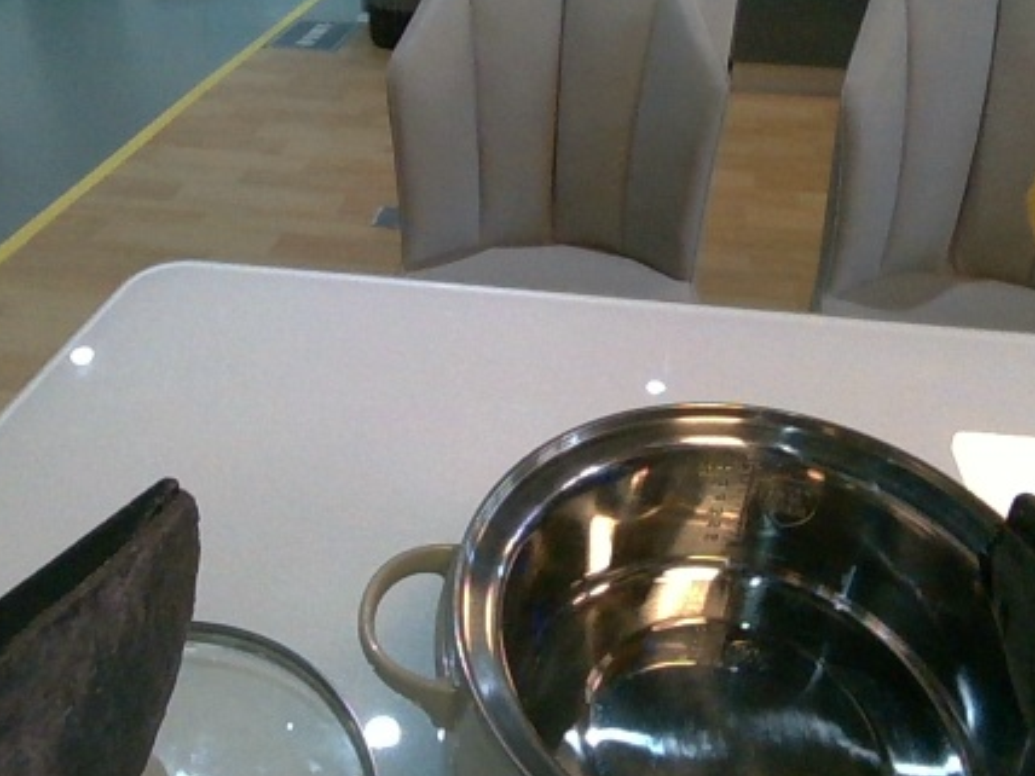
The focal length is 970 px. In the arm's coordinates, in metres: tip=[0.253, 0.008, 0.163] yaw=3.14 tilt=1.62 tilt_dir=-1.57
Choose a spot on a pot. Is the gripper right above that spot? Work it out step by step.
Pot: at (721, 663)
Where the gripper would land: below the picture
Gap right in the picture ≈ 0.103 m
Gap up in the picture ≈ 0.244 m
Picture right, in the arm's axes = (cos(yaw), sin(yaw)) = (cos(3.14), sin(3.14)) = (-1.000, 0.002)
Picture up, in the arm's axes = (-sin(yaw), cos(yaw)) = (-0.002, -1.000)
Move = gap right * picture right + gap up * picture up = 0.103 * (-1.000, 0.002) + 0.244 * (-0.002, -1.000) = (-0.103, -0.244) m
Target = tip + move = (0.253, 0.008) + (-0.103, -0.244) = (0.150, -0.236) m
Length of the move = sqrt((-0.103)^2 + (-0.244)^2) = 0.265 m
Lined up (within 0.02 m)? 0.265 >= 0.02, so no
